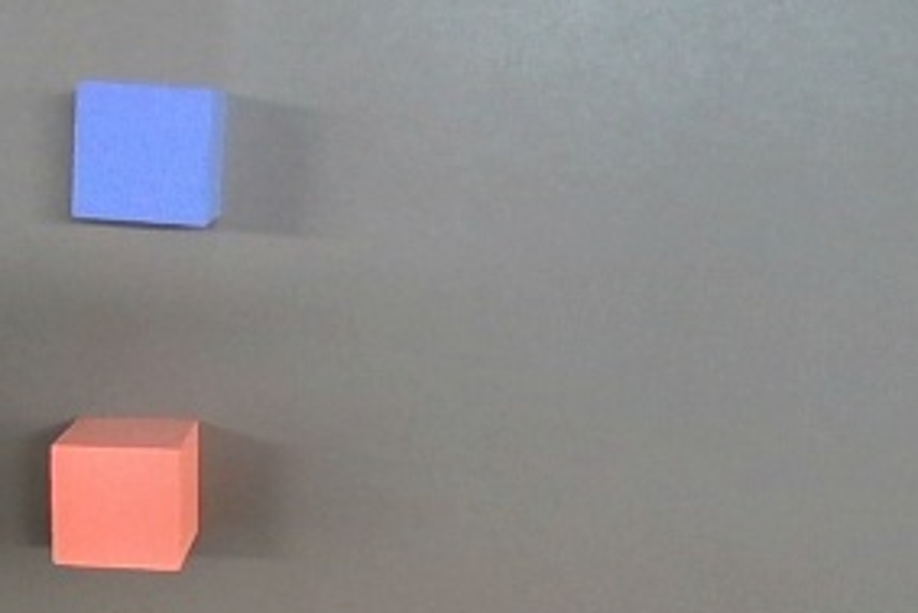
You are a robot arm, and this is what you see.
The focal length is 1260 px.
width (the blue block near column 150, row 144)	6.6 cm.
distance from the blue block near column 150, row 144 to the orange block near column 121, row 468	15.0 cm.
